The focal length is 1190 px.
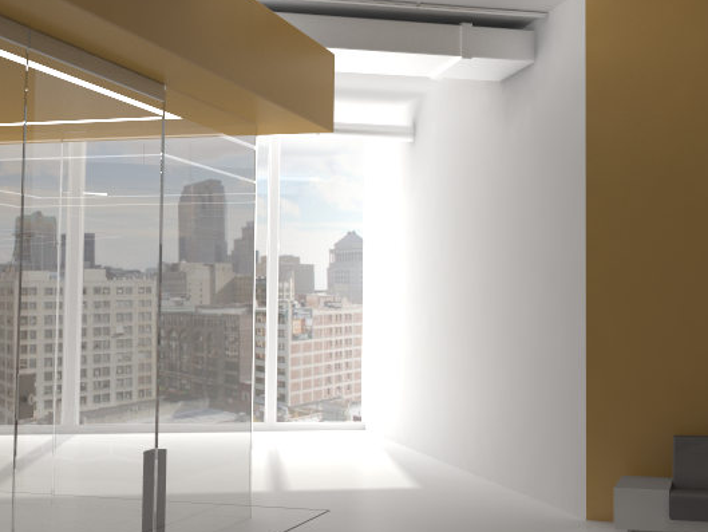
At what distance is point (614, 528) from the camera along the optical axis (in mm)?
8817

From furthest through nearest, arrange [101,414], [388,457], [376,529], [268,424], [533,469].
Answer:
[268,424], [388,457], [533,469], [376,529], [101,414]

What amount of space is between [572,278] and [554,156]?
118cm

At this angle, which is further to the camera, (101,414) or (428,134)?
(428,134)

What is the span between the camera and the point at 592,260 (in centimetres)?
998

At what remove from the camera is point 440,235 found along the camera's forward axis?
46.3 ft

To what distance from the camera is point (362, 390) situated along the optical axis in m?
17.8

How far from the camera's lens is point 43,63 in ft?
22.7

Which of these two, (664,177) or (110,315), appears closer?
(110,315)

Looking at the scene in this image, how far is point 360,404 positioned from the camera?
17.8m

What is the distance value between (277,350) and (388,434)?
226 centimetres

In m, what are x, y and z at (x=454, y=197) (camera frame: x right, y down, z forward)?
(1.16, -0.79, 13.63)

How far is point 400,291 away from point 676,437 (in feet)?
22.5

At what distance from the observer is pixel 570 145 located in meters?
10.3

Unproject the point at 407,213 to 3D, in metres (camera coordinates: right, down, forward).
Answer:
(0.71, -0.69, 15.62)

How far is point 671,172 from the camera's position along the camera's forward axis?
982 cm

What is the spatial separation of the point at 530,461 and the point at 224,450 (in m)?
3.24

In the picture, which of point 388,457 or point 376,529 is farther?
point 388,457

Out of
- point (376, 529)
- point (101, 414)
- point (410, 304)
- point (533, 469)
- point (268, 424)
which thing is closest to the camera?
point (101, 414)

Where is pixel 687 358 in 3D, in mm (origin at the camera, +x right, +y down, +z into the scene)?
(2734, 757, 9711)

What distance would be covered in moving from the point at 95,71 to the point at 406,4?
3.98 metres

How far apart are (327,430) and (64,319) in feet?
35.2

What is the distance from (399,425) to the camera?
15.8 meters
